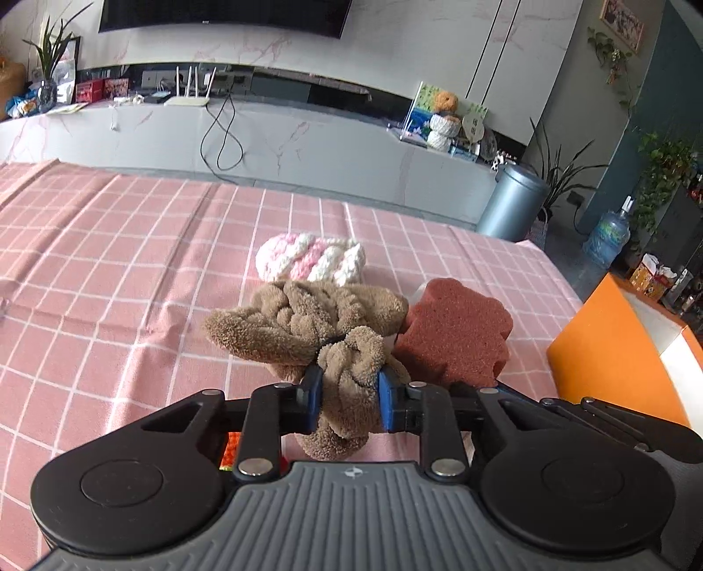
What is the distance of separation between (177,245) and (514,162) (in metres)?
1.71

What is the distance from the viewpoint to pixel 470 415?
3.51 inches

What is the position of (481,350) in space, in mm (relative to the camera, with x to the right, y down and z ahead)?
(81, 36, 194)

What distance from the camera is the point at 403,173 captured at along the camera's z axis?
4.627 feet

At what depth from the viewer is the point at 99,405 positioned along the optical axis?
0.516 feet

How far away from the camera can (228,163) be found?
1.28 meters

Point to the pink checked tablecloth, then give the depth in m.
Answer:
[110,272], 0.241 m

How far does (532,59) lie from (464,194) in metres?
0.92

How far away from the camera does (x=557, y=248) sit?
178.7cm

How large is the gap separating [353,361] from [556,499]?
10.4 centimetres

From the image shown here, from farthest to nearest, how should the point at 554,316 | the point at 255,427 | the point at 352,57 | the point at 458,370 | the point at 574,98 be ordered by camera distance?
the point at 574,98 → the point at 352,57 → the point at 554,316 → the point at 458,370 → the point at 255,427

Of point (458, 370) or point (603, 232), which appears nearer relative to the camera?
point (458, 370)

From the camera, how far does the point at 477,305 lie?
23.5cm

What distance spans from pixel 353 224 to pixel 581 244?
2.40 m

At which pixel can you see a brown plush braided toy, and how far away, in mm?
(302, 324), 160 mm

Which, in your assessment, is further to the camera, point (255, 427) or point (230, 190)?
point (230, 190)

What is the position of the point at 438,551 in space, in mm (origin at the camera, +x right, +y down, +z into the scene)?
(14, 44, 41)

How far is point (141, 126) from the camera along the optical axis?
1078 mm

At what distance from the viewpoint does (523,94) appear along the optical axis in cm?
136.7
